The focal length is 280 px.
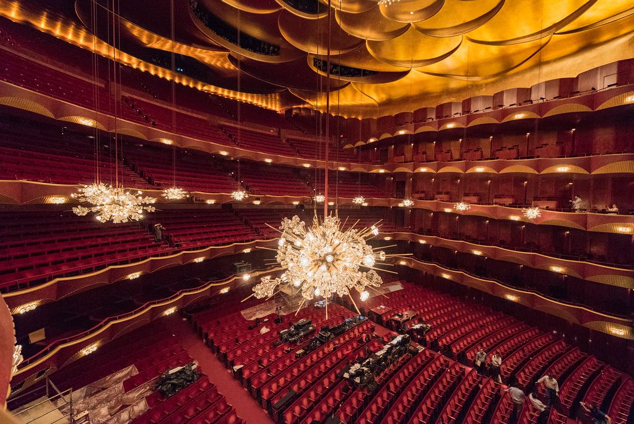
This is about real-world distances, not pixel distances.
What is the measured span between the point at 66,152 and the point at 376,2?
1158 cm

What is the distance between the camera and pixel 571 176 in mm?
11523

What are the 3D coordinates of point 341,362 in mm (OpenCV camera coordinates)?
(740, 4542, 8445)

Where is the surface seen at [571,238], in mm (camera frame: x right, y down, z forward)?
(10519, 1115, 11555)

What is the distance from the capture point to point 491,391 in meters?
7.39

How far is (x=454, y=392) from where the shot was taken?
23.5 ft

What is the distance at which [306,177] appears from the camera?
60.1 feet

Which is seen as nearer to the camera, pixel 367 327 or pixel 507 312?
pixel 367 327

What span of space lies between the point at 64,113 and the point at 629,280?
1766 cm

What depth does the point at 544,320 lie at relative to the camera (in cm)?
1174

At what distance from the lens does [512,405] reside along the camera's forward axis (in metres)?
7.05

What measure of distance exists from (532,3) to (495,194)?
777 centimetres

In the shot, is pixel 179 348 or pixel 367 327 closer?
pixel 179 348

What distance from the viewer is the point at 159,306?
878 cm

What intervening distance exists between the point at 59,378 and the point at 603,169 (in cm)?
1758

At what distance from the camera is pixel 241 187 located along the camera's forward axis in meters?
13.9

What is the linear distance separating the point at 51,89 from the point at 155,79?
21.9ft

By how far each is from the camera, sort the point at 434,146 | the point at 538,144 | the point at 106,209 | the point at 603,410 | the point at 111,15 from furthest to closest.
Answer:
1. the point at 434,146
2. the point at 538,144
3. the point at 111,15
4. the point at 603,410
5. the point at 106,209

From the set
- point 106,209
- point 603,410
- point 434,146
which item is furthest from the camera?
point 434,146

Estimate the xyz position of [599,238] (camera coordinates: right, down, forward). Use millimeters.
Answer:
(10851, 1036, 10742)

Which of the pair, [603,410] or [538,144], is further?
[538,144]

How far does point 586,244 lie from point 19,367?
1778 centimetres

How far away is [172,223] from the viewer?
11.5m
